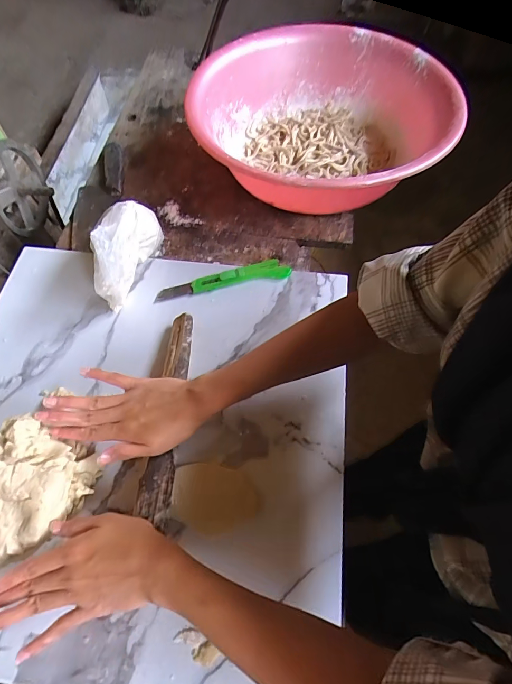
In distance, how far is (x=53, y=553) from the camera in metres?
0.334

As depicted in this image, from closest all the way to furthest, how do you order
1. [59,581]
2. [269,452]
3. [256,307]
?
[59,581]
[269,452]
[256,307]

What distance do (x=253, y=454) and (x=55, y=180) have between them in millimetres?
1754

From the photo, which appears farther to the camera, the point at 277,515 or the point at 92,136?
the point at 92,136

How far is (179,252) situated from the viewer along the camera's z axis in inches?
22.62

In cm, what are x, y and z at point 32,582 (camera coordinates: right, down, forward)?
(-20.1, 21.6, 33.3)

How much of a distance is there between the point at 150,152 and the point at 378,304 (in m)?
0.569

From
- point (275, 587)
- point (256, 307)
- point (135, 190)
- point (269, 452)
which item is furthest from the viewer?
point (135, 190)

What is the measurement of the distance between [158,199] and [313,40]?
1.375 feet

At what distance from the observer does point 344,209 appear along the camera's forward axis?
0.589m

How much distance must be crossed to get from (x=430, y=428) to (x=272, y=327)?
0.255m

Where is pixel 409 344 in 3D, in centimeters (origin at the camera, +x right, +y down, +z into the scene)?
(13.9, 0.2, 33.6)

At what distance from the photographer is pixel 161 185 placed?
66.1 centimetres

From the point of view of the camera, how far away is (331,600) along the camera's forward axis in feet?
1.159

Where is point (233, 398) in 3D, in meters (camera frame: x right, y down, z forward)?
(-0.024, 0.059, 0.386)

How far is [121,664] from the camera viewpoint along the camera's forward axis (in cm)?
34.3

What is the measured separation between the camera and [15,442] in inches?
14.03

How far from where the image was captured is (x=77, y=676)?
0.339m

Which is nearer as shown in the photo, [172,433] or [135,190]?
[172,433]

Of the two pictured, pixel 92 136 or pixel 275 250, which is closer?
pixel 275 250

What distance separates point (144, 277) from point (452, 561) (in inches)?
20.95

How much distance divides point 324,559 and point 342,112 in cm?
75.6

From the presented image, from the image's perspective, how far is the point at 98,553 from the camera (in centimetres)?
32.5
